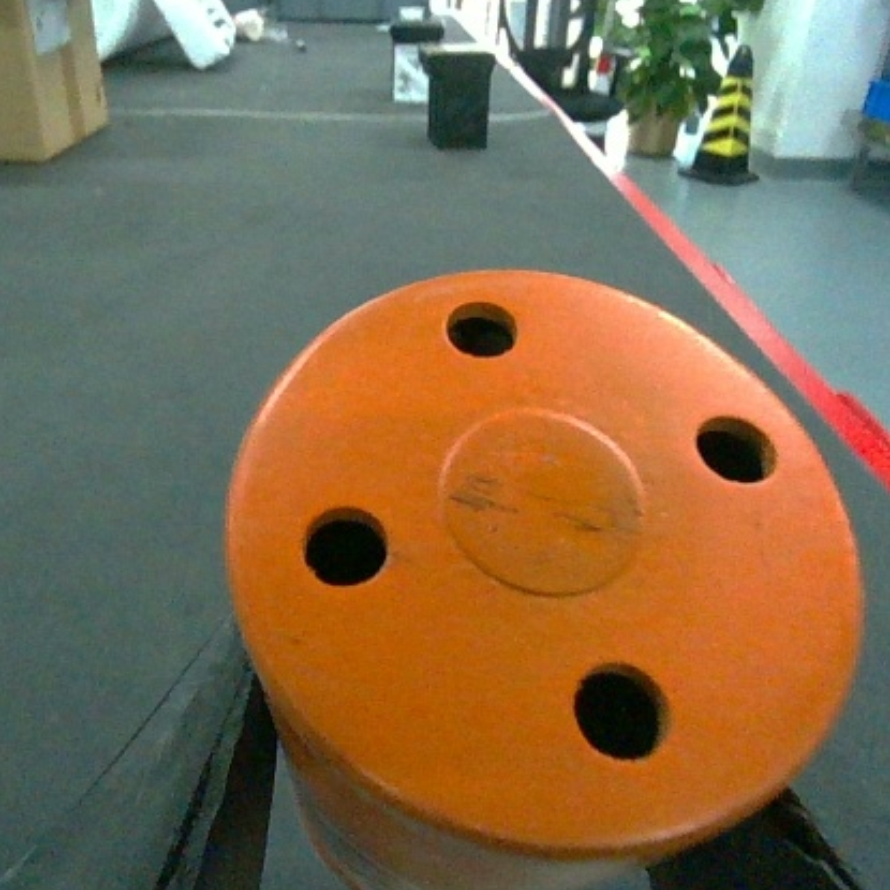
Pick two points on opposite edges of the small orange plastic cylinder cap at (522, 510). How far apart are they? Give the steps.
Actual size ≈ 4.8 cm
Endpoints: (445, 276), (639, 865)
Size in the image = √((639 - 445)² + (865 - 276)²) = 620 px
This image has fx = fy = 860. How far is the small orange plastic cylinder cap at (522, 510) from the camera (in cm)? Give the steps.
Depth = focal length · actual size / size in the image = 860 · 4.8 / 620 = 6.7 cm
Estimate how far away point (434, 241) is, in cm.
91.7
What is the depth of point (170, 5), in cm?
184.3
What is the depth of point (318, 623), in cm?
6.6
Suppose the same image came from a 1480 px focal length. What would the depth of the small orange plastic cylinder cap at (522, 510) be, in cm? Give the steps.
Depth = focal length · actual size / size in the image = 1480 · 4.8 / 620 = 11.5 cm
